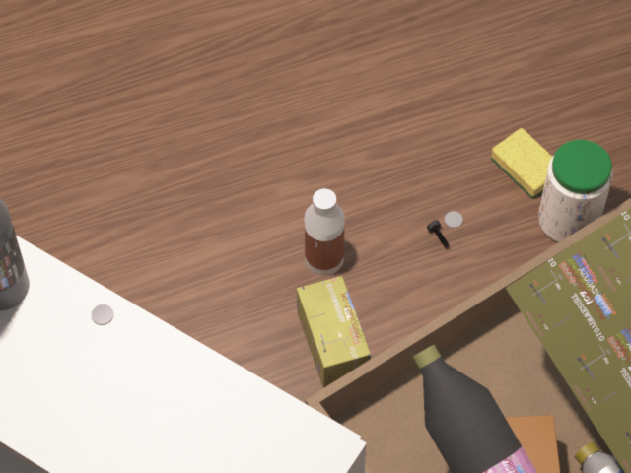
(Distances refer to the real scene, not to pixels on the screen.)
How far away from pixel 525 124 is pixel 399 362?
1.443 feet

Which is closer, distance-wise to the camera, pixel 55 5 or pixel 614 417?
pixel 614 417

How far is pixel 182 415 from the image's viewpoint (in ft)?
5.653

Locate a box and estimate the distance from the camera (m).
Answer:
(331, 329), 2.203 m

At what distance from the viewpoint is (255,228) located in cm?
236.0

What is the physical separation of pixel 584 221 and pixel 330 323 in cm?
37.0

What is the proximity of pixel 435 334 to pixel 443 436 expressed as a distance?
211 millimetres

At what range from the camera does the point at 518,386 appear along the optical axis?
7.335ft

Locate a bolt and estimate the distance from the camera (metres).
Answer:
[435,229], 2.344 metres

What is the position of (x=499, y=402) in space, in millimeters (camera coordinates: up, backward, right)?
(-214, -2225, 237)

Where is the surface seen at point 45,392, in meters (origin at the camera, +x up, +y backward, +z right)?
(-0.157, -1.736, -0.271)

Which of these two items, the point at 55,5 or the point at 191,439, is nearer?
the point at 191,439

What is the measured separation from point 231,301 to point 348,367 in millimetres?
203

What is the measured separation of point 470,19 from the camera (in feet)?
8.327

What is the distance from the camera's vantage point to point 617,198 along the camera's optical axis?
7.816ft

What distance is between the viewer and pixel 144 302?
230.3cm

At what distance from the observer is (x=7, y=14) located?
254.5 cm

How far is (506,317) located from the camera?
228.6 cm
